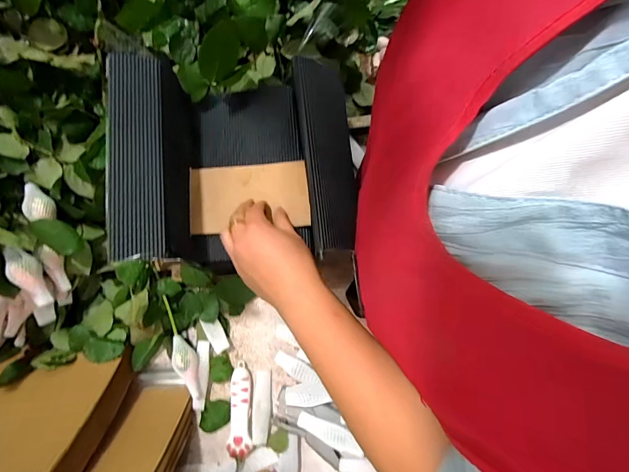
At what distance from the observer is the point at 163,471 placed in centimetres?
38.9

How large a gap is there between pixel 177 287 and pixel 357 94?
407mm

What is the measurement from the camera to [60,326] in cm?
47.8

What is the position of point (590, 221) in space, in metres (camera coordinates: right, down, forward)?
(0.100, -0.005, 0.125)

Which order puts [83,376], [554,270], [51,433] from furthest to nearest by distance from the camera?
[83,376] > [51,433] > [554,270]

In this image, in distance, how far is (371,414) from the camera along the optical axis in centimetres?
27.6

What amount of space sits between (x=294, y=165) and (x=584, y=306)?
0.327 metres

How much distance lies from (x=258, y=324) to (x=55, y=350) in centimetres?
27.1

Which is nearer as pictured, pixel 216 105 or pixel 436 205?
pixel 436 205

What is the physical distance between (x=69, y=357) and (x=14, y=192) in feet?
0.731

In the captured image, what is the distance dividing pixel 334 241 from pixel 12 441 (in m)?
0.407

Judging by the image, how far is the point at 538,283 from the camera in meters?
0.138

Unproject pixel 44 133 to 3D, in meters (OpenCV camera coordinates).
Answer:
(-0.351, -0.134, 0.449)

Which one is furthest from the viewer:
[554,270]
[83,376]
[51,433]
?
[83,376]

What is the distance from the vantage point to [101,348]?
0.452 m

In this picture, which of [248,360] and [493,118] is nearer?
[493,118]

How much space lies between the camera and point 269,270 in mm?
310

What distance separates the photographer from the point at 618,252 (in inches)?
4.78

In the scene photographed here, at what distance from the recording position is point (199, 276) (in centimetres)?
47.1

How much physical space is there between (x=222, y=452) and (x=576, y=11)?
0.561 metres

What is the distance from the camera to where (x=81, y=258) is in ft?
1.553

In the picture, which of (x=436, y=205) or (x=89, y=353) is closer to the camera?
(x=436, y=205)

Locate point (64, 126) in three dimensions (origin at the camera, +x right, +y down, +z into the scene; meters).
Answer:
(-0.333, -0.146, 0.459)
